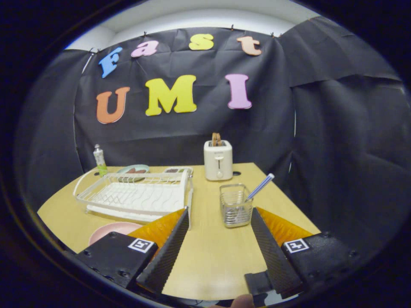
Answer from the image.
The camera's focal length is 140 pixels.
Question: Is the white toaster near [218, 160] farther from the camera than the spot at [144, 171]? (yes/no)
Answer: No

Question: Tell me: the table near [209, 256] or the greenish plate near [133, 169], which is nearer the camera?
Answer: table

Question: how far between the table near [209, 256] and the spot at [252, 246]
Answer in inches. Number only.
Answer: 3.8

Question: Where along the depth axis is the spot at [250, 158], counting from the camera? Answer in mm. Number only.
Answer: 935

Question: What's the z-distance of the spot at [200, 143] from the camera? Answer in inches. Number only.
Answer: 35.1

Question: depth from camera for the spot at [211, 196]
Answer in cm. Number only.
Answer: 46.3

